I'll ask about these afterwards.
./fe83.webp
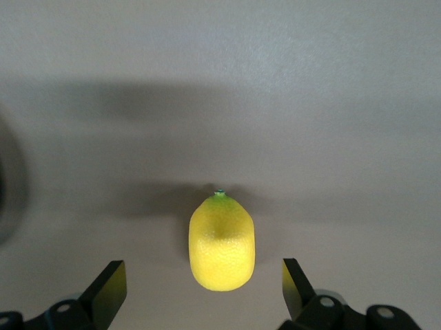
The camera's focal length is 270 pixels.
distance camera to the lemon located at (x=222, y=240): 216 millimetres.
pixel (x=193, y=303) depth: 304 millimetres.
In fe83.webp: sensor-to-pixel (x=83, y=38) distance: 220 millimetres.
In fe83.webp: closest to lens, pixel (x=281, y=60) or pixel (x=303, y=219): Pixel (x=281, y=60).
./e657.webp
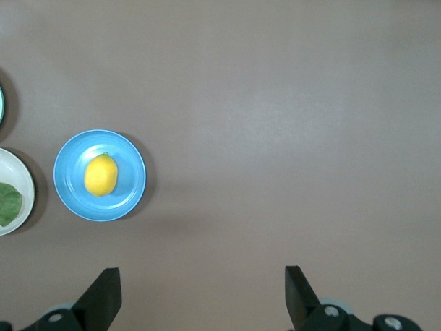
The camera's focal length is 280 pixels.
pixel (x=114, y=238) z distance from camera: 638 millimetres.
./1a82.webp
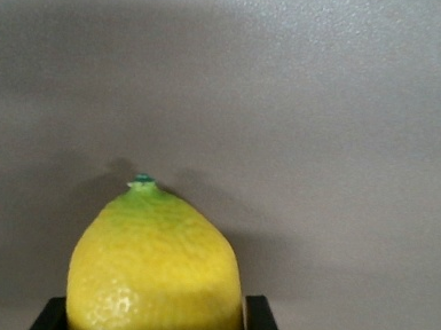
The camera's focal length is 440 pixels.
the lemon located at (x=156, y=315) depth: 126 millimetres.
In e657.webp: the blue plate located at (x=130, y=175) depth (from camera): 619 millimetres.
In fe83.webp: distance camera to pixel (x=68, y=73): 227 millimetres.
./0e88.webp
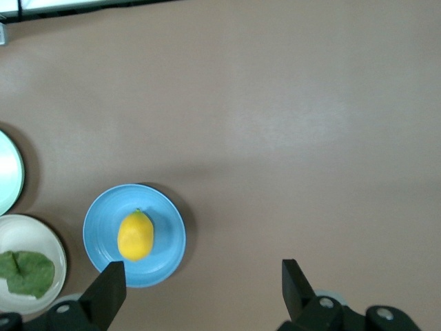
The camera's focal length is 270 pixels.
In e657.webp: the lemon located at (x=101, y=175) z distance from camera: 563 millimetres.
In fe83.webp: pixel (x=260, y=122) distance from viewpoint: 244 millimetres.
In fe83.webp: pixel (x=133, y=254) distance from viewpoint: 283 millimetres.
